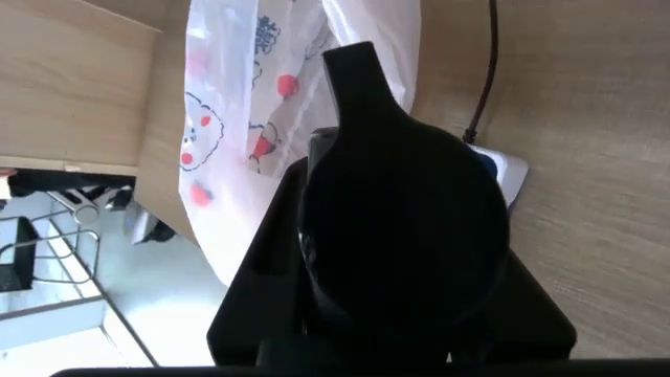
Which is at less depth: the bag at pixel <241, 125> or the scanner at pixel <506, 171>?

the scanner

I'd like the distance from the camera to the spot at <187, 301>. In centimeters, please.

Looks like 181.0 centimeters.

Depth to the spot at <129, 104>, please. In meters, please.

Around 0.631 meters.

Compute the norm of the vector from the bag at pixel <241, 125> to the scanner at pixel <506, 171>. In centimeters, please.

I get 25.2 centimeters.

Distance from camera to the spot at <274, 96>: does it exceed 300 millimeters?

yes

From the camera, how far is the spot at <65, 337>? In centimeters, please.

Depth: 228.5 centimeters.

